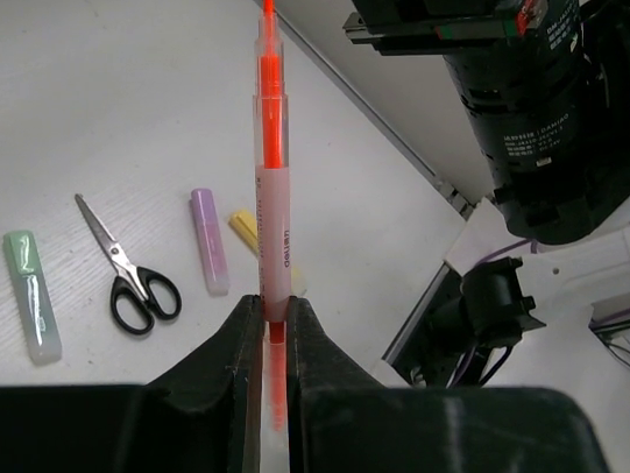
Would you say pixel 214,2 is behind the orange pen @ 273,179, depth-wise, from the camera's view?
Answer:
Yes
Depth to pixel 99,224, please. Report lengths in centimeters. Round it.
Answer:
The depth of pixel 99,224 is 44 centimeters.
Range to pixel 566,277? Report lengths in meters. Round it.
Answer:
The camera is separated from pixel 566,277 by 0.45 meters.
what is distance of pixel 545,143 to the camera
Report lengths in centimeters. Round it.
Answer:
Pixel 545,143 sits 23 centimeters from the camera.
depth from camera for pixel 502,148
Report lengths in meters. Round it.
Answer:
Along the camera's viewing axis, pixel 502,148 is 0.24 meters out.
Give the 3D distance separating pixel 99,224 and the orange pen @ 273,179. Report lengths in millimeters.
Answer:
The straight-line distance between pixel 99,224 and the orange pen @ 273,179 is 369 millimeters.
